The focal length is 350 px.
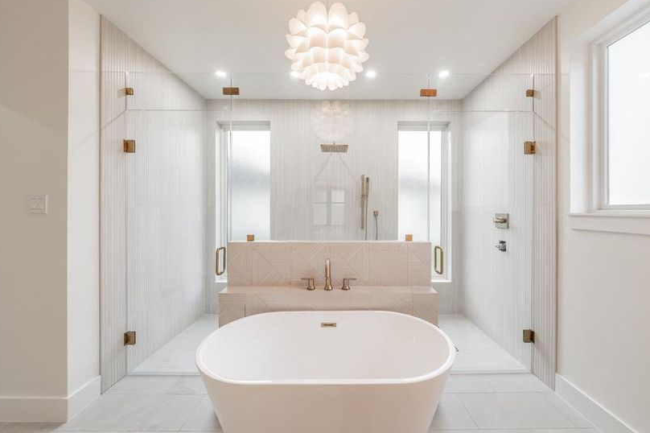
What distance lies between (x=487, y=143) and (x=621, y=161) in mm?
799

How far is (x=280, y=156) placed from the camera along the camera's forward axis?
2572 millimetres

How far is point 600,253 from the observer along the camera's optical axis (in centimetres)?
193

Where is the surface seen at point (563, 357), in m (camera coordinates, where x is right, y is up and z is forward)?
(1.57, -0.93, 2.25)

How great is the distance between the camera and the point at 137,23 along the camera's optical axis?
245 cm

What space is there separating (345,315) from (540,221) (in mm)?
1509

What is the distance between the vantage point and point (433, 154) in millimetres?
2533

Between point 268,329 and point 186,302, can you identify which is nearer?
point 268,329

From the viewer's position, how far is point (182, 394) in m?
2.38

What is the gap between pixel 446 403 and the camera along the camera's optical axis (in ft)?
7.27

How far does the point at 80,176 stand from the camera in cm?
220

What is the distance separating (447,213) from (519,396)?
129 cm

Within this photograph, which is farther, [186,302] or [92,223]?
[186,302]

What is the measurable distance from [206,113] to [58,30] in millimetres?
906

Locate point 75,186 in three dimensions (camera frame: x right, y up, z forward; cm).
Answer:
(-150, 18, 216)

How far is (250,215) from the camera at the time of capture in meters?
2.58

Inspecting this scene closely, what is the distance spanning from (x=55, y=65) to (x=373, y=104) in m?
1.99

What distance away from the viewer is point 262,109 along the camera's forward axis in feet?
8.37

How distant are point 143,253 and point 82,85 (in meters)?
1.19

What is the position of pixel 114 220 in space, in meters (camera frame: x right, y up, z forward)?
(-1.45, -0.02, 2.47)
